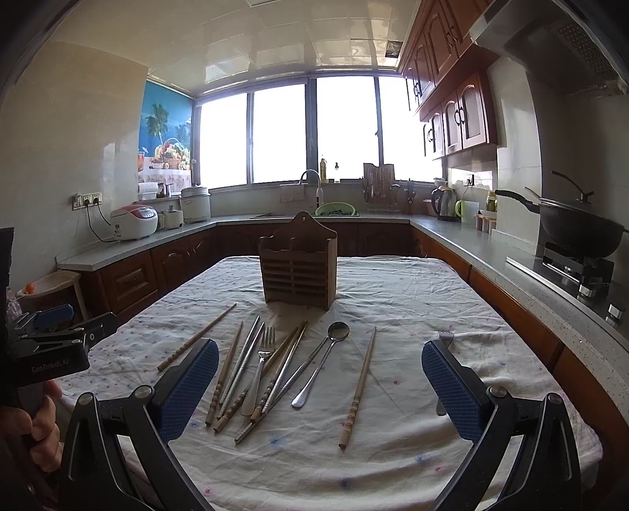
Question: Depth-wise, the lone chopstick located at [360, 387] or the spot at pixel [409, 246]: which comes first?
Answer: The lone chopstick located at [360, 387].

Question: Please compute the straight-line distance between the fork located at [262, 362] and the lone chopstick located at [360, 387].
Answer: 0.14 m.

Question: whether the fork located at [262, 362] is farther from the viewer than the spot at pixel [323, 164]
Yes or no?
Answer: No.

Question: Let me know whether the spot at pixel [213, 403] is farther from the camera than 0.6 m. Yes or no?
Answer: No.

Question: I want to know how far the spot at pixel [319, 460] is from the camera.
Answer: 0.17 m.

Question: The spot at pixel [319, 460] from the spot at pixel [409, 246], distance?
Answer: 1.52 m.

Question: The spot at pixel [206, 95] from the spot at pixel [323, 164], distance?
Answer: 1.71 m.

Question: Compute the depth of the spot at pixel [206, 95] in camera coordinates.
Answer: 2.03 m.

